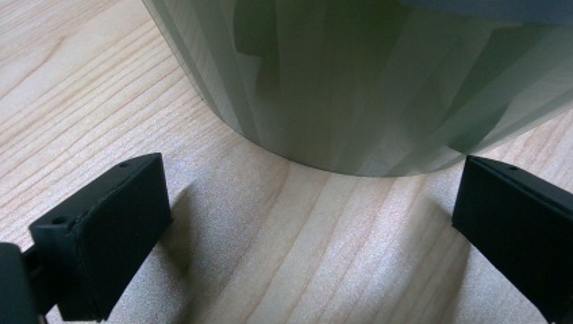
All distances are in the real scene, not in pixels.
Measure the spot at column 325, row 99 to the spot at column 373, row 261, straight line. Reply in plain English.
Answer: Straight line: 5.5 cm.
How far does the spot at column 43, row 191 lie from the point of view of this shot? Reply in plain English.
Answer: 9.9 cm.
Is the spot at column 546, row 146 at a shallower depth than the spot at column 487, row 238?
Answer: no
Compute the norm of the vector from the spot at column 546, row 146 to the spot at column 443, row 169. Reply in plain English.
Answer: About 4.1 cm.
What's the range from the camera to the spot at column 325, row 99? Reply in plain English.
Answer: 6.1 cm from the camera.
Please report the distance between the lens and the spot at column 292, row 301. Reply in plain English.
Answer: The camera is 8.5 cm from the spot at column 292, row 301.
how far away is the spot at column 43, row 191 from the spot at column 292, row 301
Reply in plain English.
Answer: Roughly 9.1 cm in a straight line.
